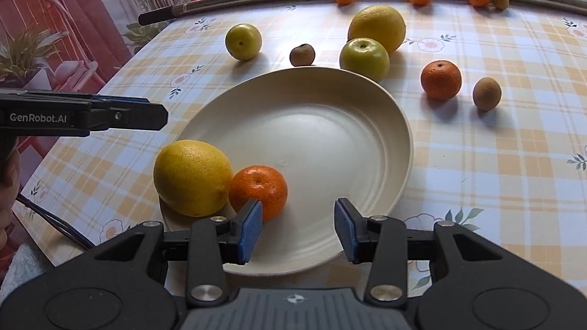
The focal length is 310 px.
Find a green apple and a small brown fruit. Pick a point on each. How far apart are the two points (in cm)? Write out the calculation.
Green apple: at (364, 59), depth ~ 25.7 cm
Small brown fruit: at (302, 55), depth ~ 31.3 cm
Offset across the image ~ 5.6 cm
Depth offset = 31.3 - 25.7 = 5.6 cm
Distance = sqrt(offset across the image**2 + depth offset**2) = sqrt(5.6**2 + 5.6**2) = 7.9 cm
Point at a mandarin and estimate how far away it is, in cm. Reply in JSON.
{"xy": [259, 189], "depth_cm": 18.1}
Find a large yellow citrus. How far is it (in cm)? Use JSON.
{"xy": [377, 28], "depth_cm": 27.8}
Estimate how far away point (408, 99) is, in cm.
25.7
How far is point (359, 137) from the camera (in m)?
0.235
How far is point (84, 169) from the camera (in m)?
0.306
